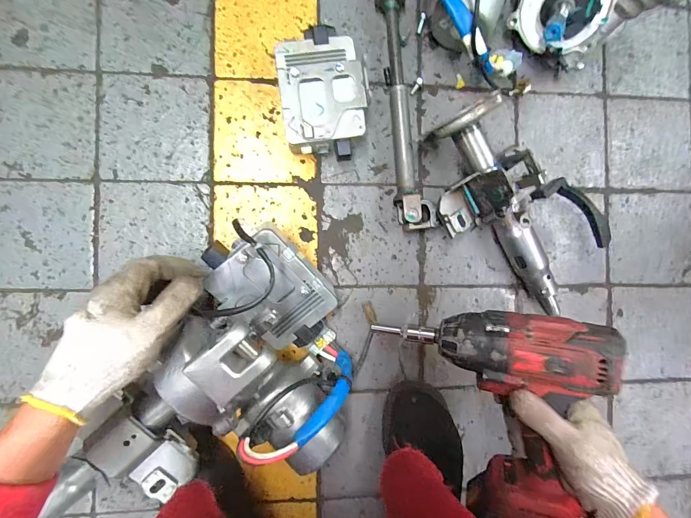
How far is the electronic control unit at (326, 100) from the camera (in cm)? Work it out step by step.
Opposite edges: (321, 24), (339, 160)
Physical span ~ 19.0 cm
Span in the image = sqrt((339 - 321)**2 + (160 - 24)**2) = 137 px
Focal length ~ 340 px
Depth = focal length * physical span / span in the image = 340 * 19.0 / 137 = 47.2 cm
